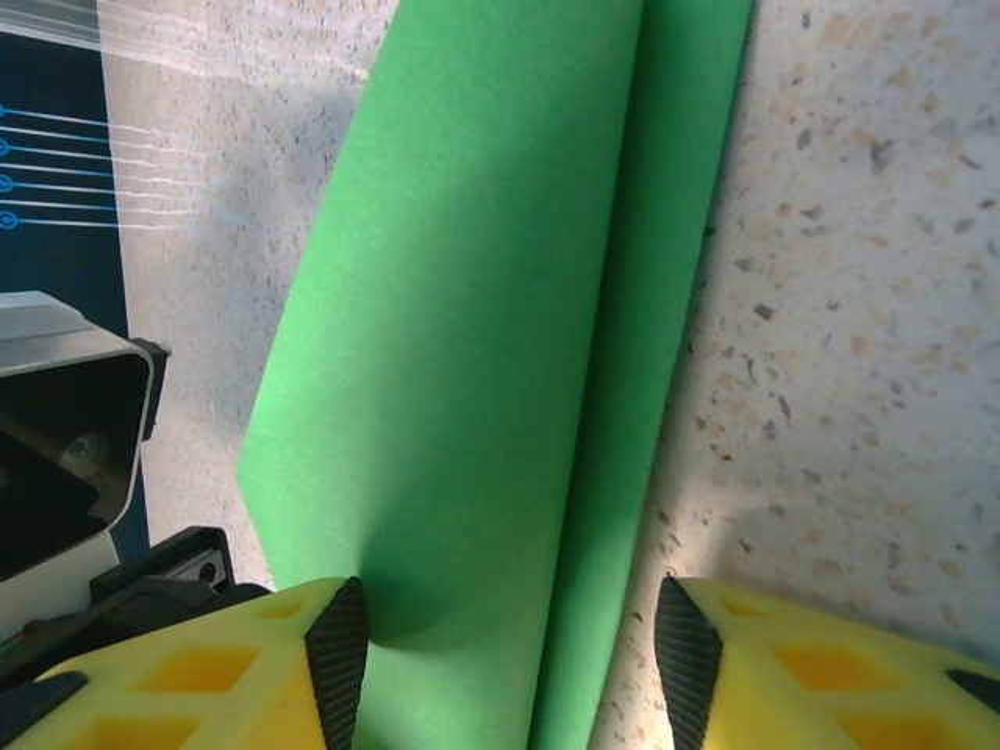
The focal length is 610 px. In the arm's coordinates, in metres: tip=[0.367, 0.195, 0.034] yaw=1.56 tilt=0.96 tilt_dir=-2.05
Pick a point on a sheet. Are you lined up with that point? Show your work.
Sheet: pixel (486, 313)
Spot straight below the gripper: (598, 576)
Offset right in the image ~ 0.000 m
Offset up in the image ~ 0.044 m
Image right, in the arm's axes = (cos(yaw), sin(yaw)) = (cos(1.56), sin(1.56)) = (0.011, 1.000)
Image up, in the arm's axes = (-sin(yaw), cos(yaw)) = (-1.000, 0.011)
Move = offset right * image right + offset up * image up = 0.000 * (0.011, 1.000) + 0.044 * (-1.000, 0.011) = (-0.044, 0.000) m
New position = tip + move = (0.367, 0.195) + (-0.044, 0.000) = (0.323, 0.195) m
Length of the move = sqrt((-0.044)**2 + 0.000**2) = 0.044 m
Lined up (within 0.02 m)? 0.044 >= 0.02, so no
